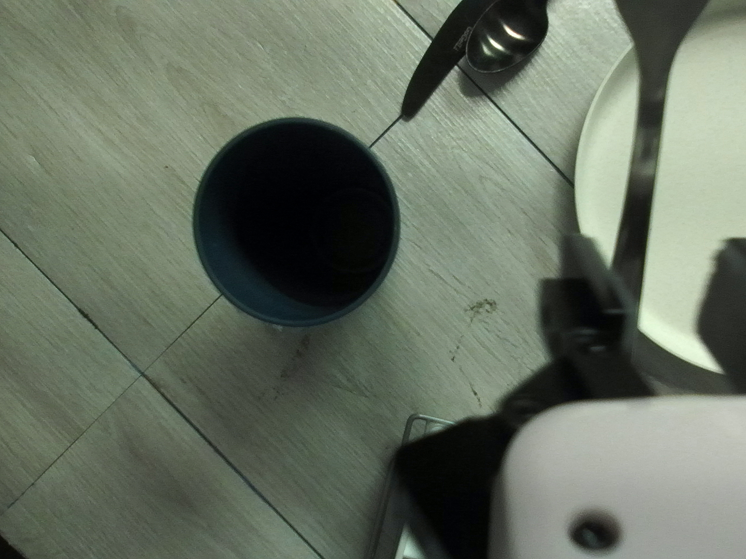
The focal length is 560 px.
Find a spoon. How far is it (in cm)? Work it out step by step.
Position in the image: (511, 26)
Edges: (470, 36), (545, 36)
Span in pixels = 545 - 470 = 75 px
Real span: about 5.0 cm
Distance = focal length * real span / span in pixels = 560 * 5.0 / 75 = 37.3 cm
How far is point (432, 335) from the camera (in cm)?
38.9
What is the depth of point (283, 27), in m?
0.381
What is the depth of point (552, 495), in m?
0.070
